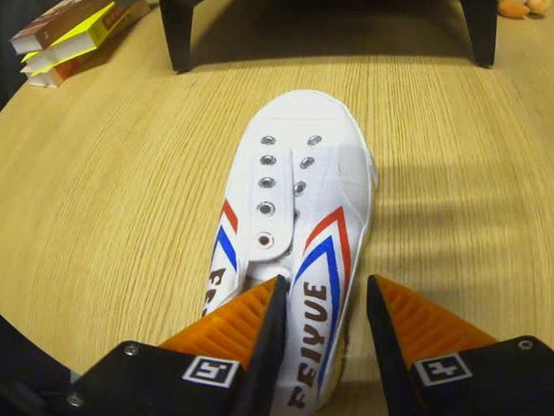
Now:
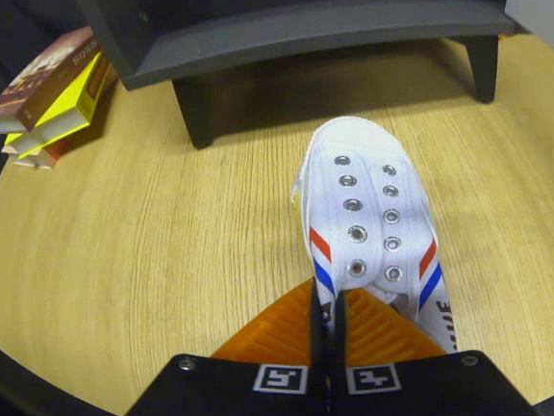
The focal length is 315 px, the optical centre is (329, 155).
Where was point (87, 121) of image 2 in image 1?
[94, 46]
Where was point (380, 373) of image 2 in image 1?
on the gripper
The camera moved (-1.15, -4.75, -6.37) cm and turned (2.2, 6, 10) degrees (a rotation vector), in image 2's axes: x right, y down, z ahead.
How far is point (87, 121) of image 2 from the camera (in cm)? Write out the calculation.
Match in image 1: (94, 46)
Lens distortion: too large to triangulate
Estimated depth ≈ 32.5 cm
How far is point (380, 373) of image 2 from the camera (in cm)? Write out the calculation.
Match in image 1: it moves with the camera, so can't triangulate
Estimated depth ≈ 6.5 cm
